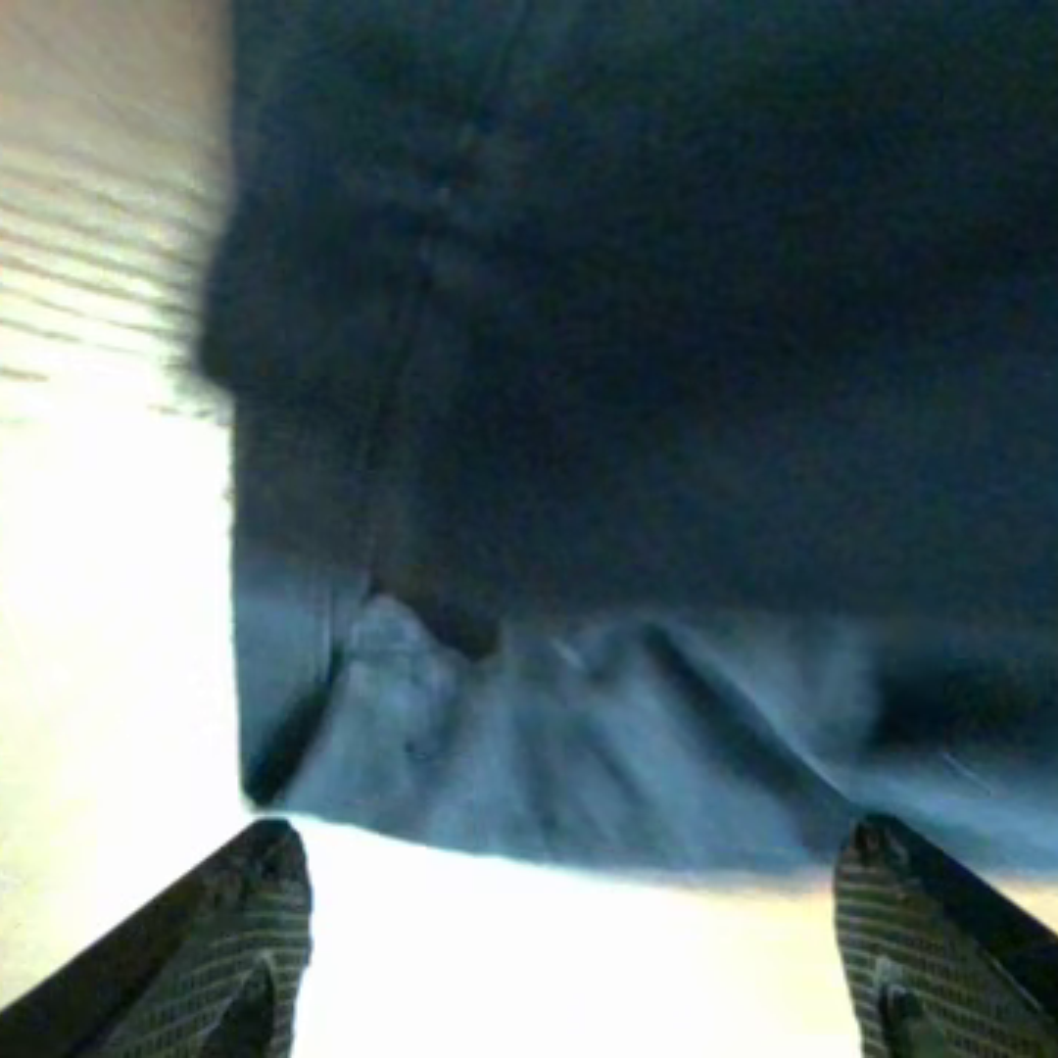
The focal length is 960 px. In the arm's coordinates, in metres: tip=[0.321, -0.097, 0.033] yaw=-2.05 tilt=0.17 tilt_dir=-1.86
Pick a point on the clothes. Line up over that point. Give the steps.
Clothes: pixel (803, 386)
Where the gripper would land: (514, 635)
Error right in the picture ≈ 0.040 m
Error up in the picture ≈ 0.034 m
Picture right, in the arm's axes = (cos(yaw), sin(yaw)) = (cos(-2.05), sin(-2.05)) = (-0.461, -0.887)
Picture up, in the arm's axes = (-sin(yaw), cos(yaw)) = (0.887, -0.461)
Move = error right · picture right + error up · picture up = 0.040 · (-0.461, -0.887) + 0.034 · (0.887, -0.461) = (0.012, -0.051) m
New position = tip + move = (0.321, -0.097) + (0.012, -0.051) = (0.333, -0.148) m
Length of the move = √(0.012² + (-0.051)²) = 0.052 m
Lined up to begin with (within 0.02 m)? 0.052 ≥ 0.02, so no
